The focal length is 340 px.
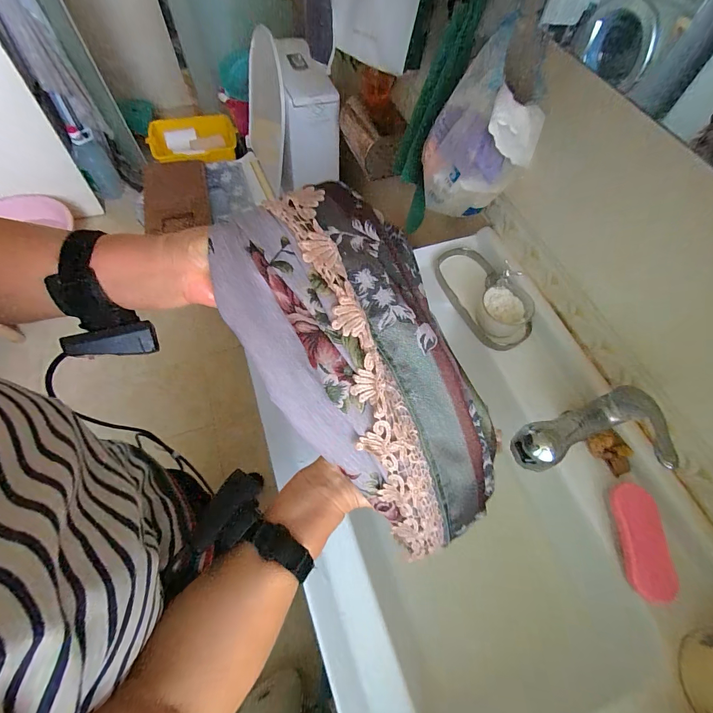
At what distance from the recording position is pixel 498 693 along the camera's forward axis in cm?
43.4

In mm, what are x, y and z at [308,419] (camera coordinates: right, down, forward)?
(-42, 55, 304)

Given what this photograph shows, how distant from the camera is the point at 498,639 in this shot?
1.574 feet

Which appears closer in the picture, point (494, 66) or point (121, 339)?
point (121, 339)

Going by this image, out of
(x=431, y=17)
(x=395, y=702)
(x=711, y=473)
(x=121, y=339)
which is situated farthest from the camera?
(x=431, y=17)

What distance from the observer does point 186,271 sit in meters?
0.305

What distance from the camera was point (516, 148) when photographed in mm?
457

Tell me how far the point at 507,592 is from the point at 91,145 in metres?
2.296

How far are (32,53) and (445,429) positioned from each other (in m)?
2.120

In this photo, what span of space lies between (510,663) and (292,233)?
0.594m

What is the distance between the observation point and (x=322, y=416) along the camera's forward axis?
304 mm

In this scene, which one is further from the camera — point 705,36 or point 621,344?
point 705,36

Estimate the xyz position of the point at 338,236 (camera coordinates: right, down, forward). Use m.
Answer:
(-0.015, -0.101, 0.291)

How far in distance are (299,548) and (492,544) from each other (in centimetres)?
40.0

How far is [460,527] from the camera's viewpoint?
37.8cm

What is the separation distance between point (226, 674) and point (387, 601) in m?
0.373

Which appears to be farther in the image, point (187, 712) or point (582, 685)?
point (582, 685)

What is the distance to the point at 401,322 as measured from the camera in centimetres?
29.4

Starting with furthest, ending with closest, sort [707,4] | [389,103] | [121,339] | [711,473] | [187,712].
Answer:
[707,4]
[389,103]
[711,473]
[121,339]
[187,712]

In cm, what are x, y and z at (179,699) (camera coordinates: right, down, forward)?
(-11.5, 22.2, 22.4)

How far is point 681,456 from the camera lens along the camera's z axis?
0.464 meters

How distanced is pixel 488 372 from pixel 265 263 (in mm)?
459

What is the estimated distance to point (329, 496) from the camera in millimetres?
336
